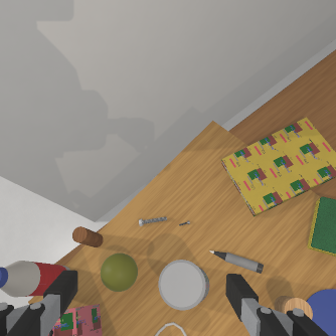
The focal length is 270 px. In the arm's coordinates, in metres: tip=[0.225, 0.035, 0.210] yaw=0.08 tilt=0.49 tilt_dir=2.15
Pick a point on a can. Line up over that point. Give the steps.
Can: pixel (183, 285)
Spot straight below the gripper: (190, 284)
Offset right in the image ≈ -0.010 m
Offset up in the image ≈ -0.001 m
Image right, in the arm's axes = (cos(yaw), sin(yaw)) = (cos(0.08), sin(0.08)) = (0.997, 0.080)
Image up, in the arm's axes = (-sin(yaw), cos(yaw)) = (-0.080, 0.997)
Move = offset right × image right + offset up × image up = -0.010 × (0.997, 0.080) + (-0.001) × (-0.080, 0.997) = (-0.010, -0.002) m
New position = tip + move = (0.225, 0.035) + (-0.010, -0.002) = (0.215, 0.033) m
Length of the move = √((-0.010)² + (-0.002)²) = 0.010 m
Already lined up (within 0.02 m)? 0.010 < 0.02, so yes
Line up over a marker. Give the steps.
Marker: pixel (239, 261)
Spot straight below the gripper: (190, 284)
Offset right in the image ≈ 0.073 m
Offset up in the image ≈ 0.037 m
Image right, in the arm's axes = (cos(yaw), sin(yaw)) = (cos(0.08), sin(0.08)) = (0.997, 0.080)
Image up, in the arm's axes = (-sin(yaw), cos(yaw)) = (-0.080, 0.997)
Move = offset right × image right + offset up × image up = 0.073 × (0.997, 0.080) + 0.037 × (-0.080, 0.997) = (0.070, 0.043) m
New position = tip + move = (0.225, 0.035) + (0.070, 0.043) = (0.295, 0.078) m
Length of the move = √(0.070² + 0.043²) = 0.082 m
Already lined up (within 0.02 m)? 0.082 ≥ 0.02, so no
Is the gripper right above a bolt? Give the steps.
Bolt: pixel (151, 220)
Spot straight below the gripper: (190, 284)
Offset right in the image ≈ -0.088 m
Offset up in the image ≈ 0.115 m
Image right, in the arm's axes = (cos(yaw), sin(yaw)) = (cos(0.08), sin(0.08)) = (0.997, 0.080)
Image up, in the arm's axes = (-sin(yaw), cos(yaw)) = (-0.080, 0.997)
Move = offset right × image right + offset up × image up = -0.088 × (0.997, 0.080) + 0.115 × (-0.080, 0.997) = (-0.097, 0.108) m
New position = tip + move = (0.225, 0.035) + (-0.097, 0.108) = (0.128, 0.143) m
Length of the move = √((-0.097)² + 0.108²) = 0.145 m
Lined up (within 0.02 m)? 0.145 ≥ 0.02, so no
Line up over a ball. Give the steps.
Ball: pixel (119, 272)
Spot straight below the gripper: (190, 284)
Offset right in the image ≈ -0.126 m
Offset up in the image ≈ 0.016 m
Image right, in the arm's axes = (cos(yaw), sin(yaw)) = (cos(0.08), sin(0.08)) = (0.997, 0.080)
Image up, in the arm's axes = (-sin(yaw), cos(yaw)) = (-0.080, 0.997)
Move = offset right × image right + offset up × image up = -0.126 × (0.997, 0.080) + 0.016 × (-0.080, 0.997) = (-0.127, 0.006) m
New position = tip + move = (0.225, 0.035) + (-0.127, 0.006) = (0.098, 0.041) m
Length of the move = √((-0.127)² + 0.006²) = 0.127 m
Already lined up (within 0.02 m)? 0.127 ≥ 0.02, so no
